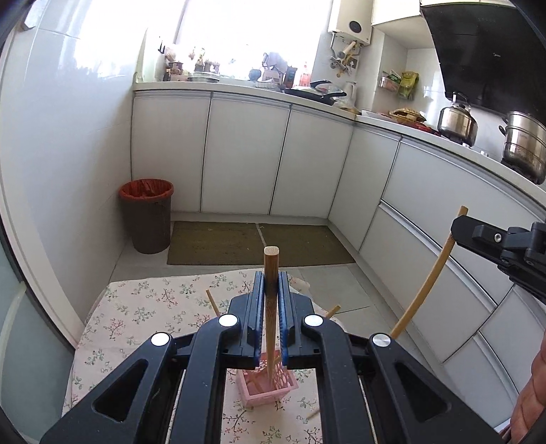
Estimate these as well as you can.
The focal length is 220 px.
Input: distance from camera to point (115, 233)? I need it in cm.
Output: About 81.3cm.
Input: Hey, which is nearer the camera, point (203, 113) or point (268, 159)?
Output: Point (203, 113).
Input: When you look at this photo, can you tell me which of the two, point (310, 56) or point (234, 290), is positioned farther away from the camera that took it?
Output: Point (310, 56).
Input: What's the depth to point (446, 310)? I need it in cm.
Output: About 55.9cm.
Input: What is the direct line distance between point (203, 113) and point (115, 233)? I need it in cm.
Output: About 70.0cm.
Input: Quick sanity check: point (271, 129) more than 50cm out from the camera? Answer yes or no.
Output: Yes.
